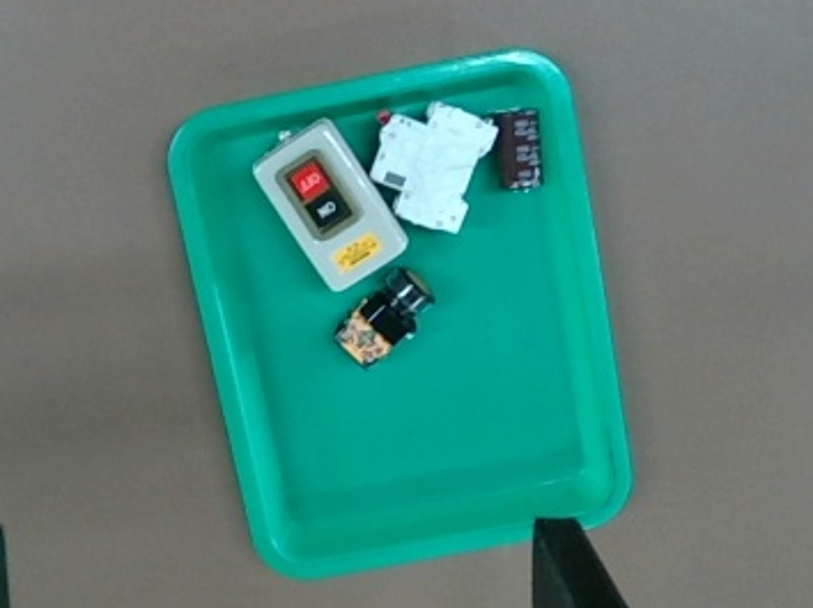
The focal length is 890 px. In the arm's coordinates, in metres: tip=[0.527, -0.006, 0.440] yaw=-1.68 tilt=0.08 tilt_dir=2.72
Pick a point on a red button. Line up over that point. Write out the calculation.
Red button: pixel (306, 180)
Spot straight below the gripper: (329, 202)
Gap right in the picture ≈ -0.014 m
Gap up in the picture ≈ 0.015 m
Picture right, in the arm's axes = (cos(yaw), sin(yaw)) = (cos(-1.68), sin(-1.68)) = (-0.109, -0.994)
Picture up, in the arm's axes = (-sin(yaw), cos(yaw)) = (0.994, -0.109)
Move = gap right * picture right + gap up * picture up = -0.014 * (-0.109, -0.994) + 0.015 * (0.994, -0.109) = (0.016, 0.012) m
Target = tip + move = (0.527, -0.006) + (0.016, 0.012) = (0.543, 0.006) m
Length of the move = sqrt(0.016^2 + 0.012^2) = 0.02000 m
Already lined up (within 0.02 m)? 0.02000 >= 0.02, so no
